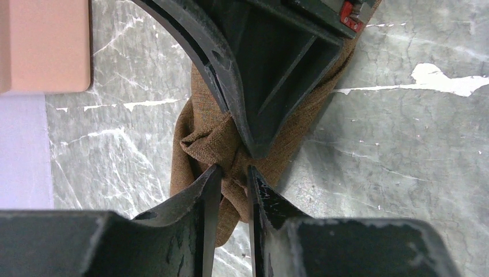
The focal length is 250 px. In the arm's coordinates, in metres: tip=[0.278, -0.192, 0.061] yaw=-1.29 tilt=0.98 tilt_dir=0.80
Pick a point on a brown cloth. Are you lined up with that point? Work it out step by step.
Brown cloth: at (207, 143)
Where the gripper would land if it went straight down: (233, 169)
Offset right in the picture ≈ -0.003 m
Offset up in the picture ≈ 0.016 m
Picture right, in the arm's axes = (cos(yaw), sin(yaw)) = (cos(-1.29), sin(-1.29)) = (0.277, -0.961)
Picture up, in the arm's axes = (-sin(yaw), cos(yaw)) = (0.961, 0.277)
Move = offset right × picture right + offset up × picture up = -0.003 × (0.277, -0.961) + 0.016 × (0.961, 0.277) = (0.015, 0.007) m
Target = tip + move = (0.278, -0.192) + (0.015, 0.007) = (0.293, -0.185) m
Distance to move = √(0.015² + 0.007²) = 0.017 m
Lined up (within 0.02 m)? 0.017 < 0.02, so yes
